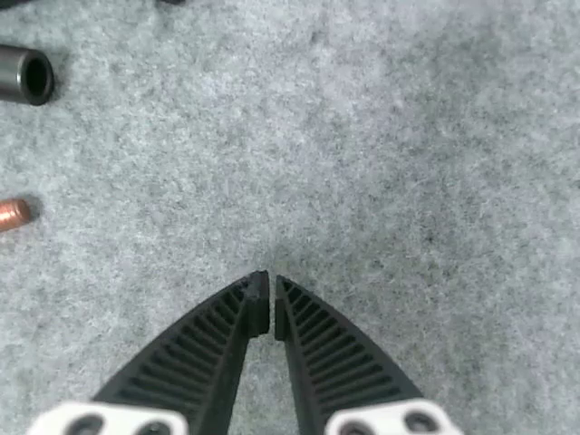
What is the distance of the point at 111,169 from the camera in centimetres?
13.9

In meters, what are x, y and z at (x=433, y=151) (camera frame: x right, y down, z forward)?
(0.051, -0.021, 0.142)

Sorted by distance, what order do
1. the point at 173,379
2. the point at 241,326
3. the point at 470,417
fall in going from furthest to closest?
the point at 470,417 > the point at 241,326 > the point at 173,379

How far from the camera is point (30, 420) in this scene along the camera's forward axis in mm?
130

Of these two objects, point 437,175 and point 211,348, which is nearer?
point 211,348

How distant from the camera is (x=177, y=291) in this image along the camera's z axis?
0.445ft

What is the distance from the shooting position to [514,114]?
5.68 inches

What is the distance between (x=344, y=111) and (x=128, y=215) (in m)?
0.082

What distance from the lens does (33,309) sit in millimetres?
134

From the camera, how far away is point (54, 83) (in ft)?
0.465

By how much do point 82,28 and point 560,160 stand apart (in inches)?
6.76

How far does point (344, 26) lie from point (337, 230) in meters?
0.072

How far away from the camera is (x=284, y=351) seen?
13.4 cm

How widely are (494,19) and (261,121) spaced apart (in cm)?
9.2

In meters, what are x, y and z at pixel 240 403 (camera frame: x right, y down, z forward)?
(-0.015, 0.061, 0.132)

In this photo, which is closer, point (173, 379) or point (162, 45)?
point (173, 379)

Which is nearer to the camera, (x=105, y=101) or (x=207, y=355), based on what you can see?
(x=207, y=355)

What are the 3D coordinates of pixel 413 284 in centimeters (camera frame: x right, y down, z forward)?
(4.2, 2.4, 13.7)

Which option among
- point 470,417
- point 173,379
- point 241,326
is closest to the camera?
point 173,379

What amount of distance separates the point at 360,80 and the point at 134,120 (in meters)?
0.079

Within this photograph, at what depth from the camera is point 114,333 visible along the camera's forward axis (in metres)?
0.134

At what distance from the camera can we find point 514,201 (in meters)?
0.141

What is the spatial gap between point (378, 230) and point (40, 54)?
0.405 ft
